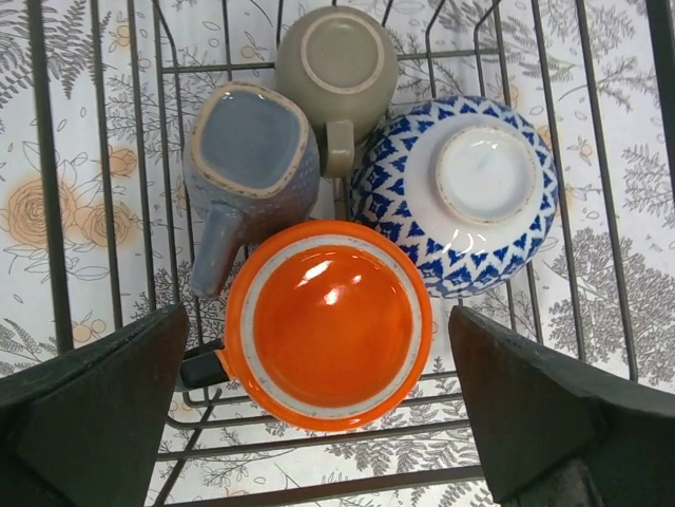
Q: Where does the orange mug lie, in centimeters, relative to the point between the gripper's closed fingertips? Use camera axes x forward, y right, z down.
A: [2.5, 0.3, 1.7]
